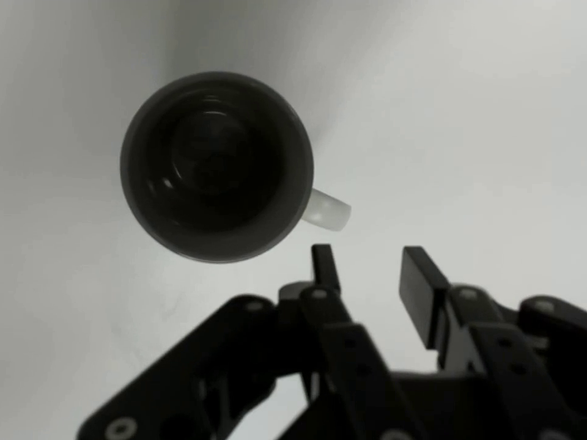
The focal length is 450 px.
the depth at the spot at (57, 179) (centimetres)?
Roughly 30.4 cm from the viewpoint.
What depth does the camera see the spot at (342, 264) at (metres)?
Roughly 0.360 m from the viewpoint.
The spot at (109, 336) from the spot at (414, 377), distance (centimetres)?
~29.5 cm
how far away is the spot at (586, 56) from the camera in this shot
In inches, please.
I'd say 14.1 in.
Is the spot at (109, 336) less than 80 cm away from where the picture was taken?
Yes
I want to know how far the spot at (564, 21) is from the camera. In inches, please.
Somewhere near 13.7 in.
